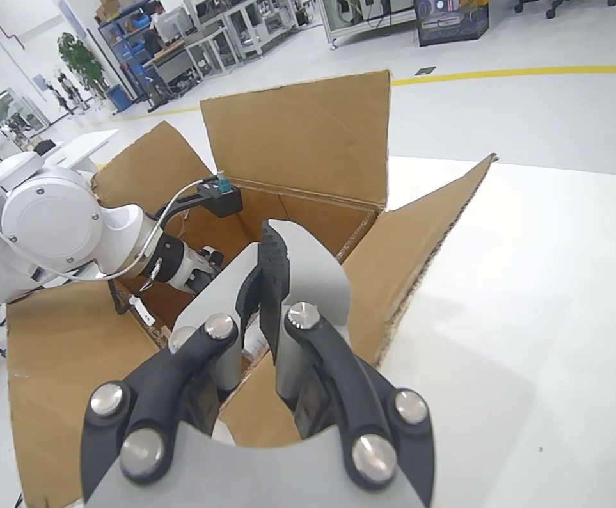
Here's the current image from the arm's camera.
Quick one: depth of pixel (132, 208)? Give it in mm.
307 mm

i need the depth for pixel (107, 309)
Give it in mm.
324 mm

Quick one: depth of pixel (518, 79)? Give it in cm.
182.6 cm

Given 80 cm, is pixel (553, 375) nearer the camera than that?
yes

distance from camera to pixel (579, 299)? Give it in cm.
38.5 cm

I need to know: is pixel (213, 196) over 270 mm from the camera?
yes

